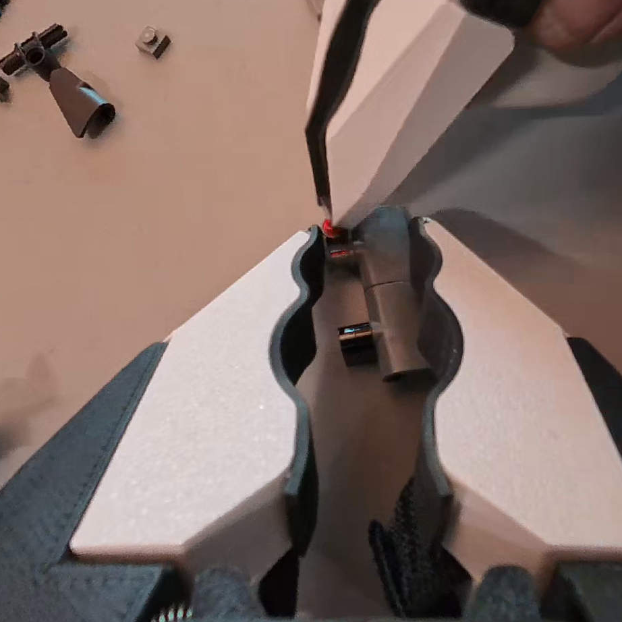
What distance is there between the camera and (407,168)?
0.12 metres

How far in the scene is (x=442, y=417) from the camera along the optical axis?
7.8 cm

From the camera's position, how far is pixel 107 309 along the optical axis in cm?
16.6

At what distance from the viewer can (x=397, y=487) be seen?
0.454 ft

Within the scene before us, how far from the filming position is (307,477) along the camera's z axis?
0.08 metres
